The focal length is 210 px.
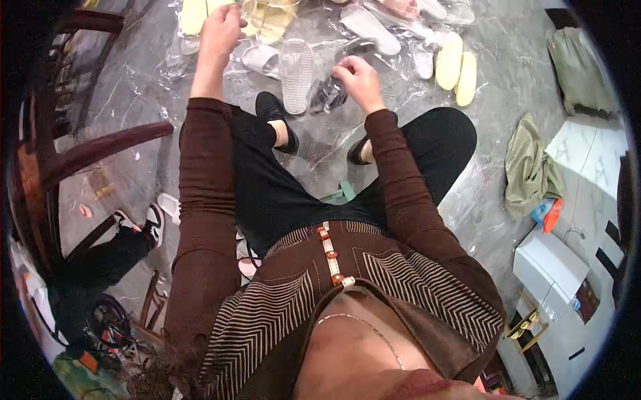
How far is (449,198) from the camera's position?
76.0 cm

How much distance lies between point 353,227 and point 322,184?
1.572 feet

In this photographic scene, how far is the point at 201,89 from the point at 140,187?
3.393ft

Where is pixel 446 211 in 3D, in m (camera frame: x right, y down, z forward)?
(0.553, 0.039, 0.781)

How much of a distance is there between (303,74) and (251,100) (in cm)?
23.5

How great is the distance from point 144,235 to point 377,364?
1.240 m

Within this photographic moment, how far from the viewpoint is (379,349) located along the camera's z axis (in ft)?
0.452

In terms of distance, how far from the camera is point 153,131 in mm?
454

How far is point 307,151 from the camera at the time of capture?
30.85 inches

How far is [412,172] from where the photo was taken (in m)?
0.348

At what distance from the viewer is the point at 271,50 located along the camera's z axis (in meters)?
0.542

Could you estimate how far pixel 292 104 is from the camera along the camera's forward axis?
658 millimetres

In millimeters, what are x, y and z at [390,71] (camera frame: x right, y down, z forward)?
(264, -501, 634)

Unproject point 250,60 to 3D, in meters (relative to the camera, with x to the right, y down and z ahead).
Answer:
(-0.254, -0.515, 0.577)

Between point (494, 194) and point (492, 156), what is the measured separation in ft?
0.829

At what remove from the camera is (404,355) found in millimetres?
126

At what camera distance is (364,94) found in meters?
0.318
